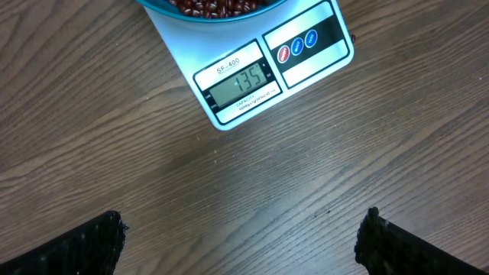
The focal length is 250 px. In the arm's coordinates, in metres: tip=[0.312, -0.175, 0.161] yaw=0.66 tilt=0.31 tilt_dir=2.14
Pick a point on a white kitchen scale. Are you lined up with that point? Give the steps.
White kitchen scale: pixel (252, 80)
Spot straight below the gripper: (240, 146)
Offset right in the image ~ 0.010 m
Offset up in the image ~ 0.067 m
Image right, in the arm's axes = (cos(yaw), sin(yaw)) = (cos(0.66), sin(0.66)) = (0.790, 0.613)
Image up, in the arm's axes = (-sin(yaw), cos(yaw)) = (-0.613, 0.790)
Move = offset right * image right + offset up * image up = 0.010 * (0.790, 0.613) + 0.067 * (-0.613, 0.790) = (-0.033, 0.059) m
New position = tip + move = (0.312, -0.175) + (-0.033, 0.059) = (0.279, -0.116) m
Distance to move = sqrt((-0.033)**2 + 0.059**2) = 0.068 m
Lined up (within 0.02 m)? 0.068 >= 0.02, so no
